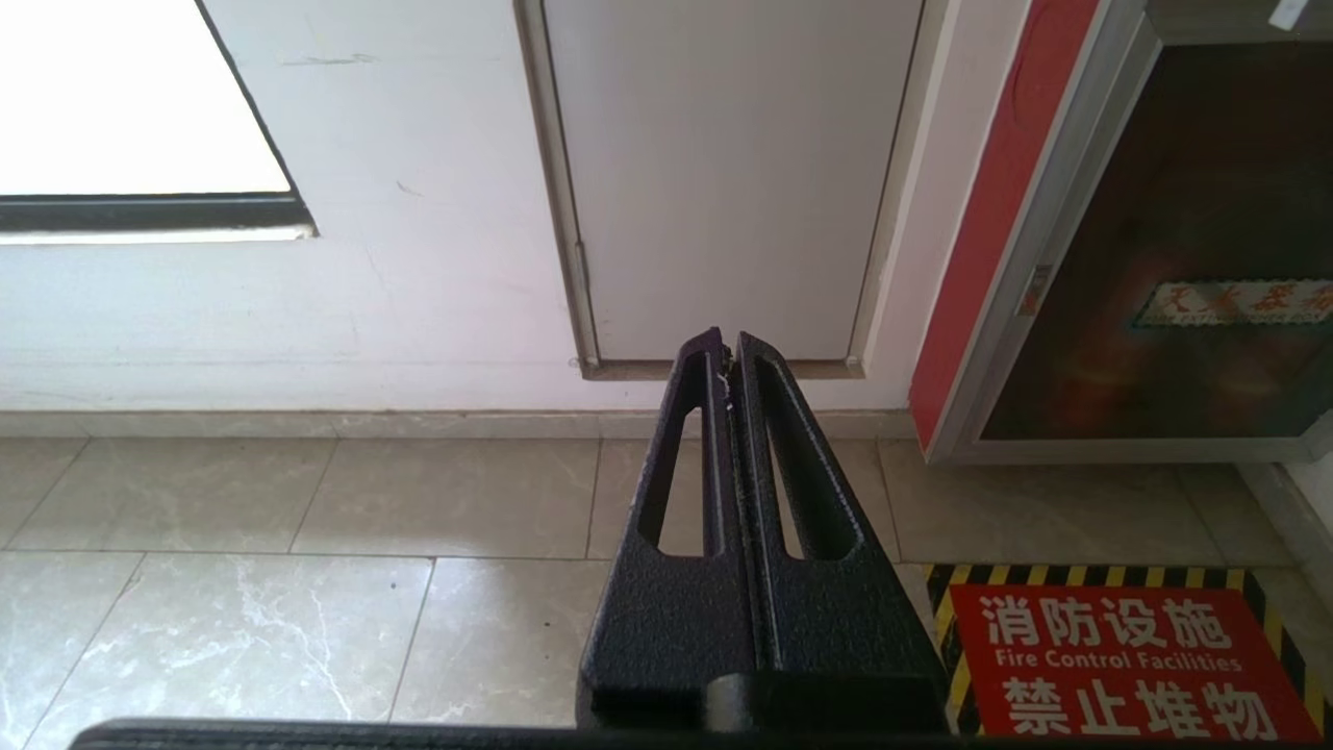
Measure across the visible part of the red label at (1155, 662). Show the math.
Actual size: about 50.0 cm
Opposite edges: (967, 659), (1280, 665)
Size in pixels = sqrt((1280 - 967)^2 + (665 - 659)^2) = 313 px
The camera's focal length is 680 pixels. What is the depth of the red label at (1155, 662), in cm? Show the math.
Depth = focal length * actual size / size in pixels = 680 * 50.0 / 313 = 108.6 cm
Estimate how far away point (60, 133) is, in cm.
110.0
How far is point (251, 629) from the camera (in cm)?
124.4
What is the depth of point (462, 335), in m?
1.297
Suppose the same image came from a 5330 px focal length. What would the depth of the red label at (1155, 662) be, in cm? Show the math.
Depth = focal length * actual size / size in pixels = 5330 * 50.0 / 313 = 851.4 cm
